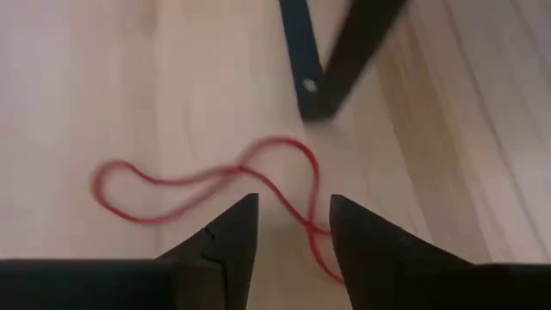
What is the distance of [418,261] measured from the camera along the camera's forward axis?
59mm

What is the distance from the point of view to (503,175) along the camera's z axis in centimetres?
13.0

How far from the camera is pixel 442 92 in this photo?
5.54 inches

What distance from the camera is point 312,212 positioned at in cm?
12.1

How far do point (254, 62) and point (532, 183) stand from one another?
0.145m

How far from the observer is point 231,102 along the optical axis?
135 millimetres

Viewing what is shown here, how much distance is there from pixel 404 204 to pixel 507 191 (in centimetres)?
5.0

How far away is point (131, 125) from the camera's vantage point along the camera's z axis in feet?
0.427

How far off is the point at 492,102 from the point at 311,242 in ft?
0.384

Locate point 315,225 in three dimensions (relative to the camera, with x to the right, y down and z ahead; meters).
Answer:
(0.018, 0.029, 0.119)

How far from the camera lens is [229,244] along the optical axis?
0.214 feet

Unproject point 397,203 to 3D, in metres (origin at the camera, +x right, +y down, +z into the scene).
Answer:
(0.056, 0.021, 0.124)

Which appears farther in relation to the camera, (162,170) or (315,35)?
(315,35)

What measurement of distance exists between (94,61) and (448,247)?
188 mm

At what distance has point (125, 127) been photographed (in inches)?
5.11

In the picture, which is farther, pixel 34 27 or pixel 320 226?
pixel 34 27

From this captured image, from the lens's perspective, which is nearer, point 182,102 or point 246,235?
point 246,235

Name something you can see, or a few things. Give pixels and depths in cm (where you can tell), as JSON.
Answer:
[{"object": "black perforated stand", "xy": [331, 59], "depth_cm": 8.4}, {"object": "worktop", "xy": [102, 86], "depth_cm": 13.5}, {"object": "thin red rubber band", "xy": [207, 186]}]
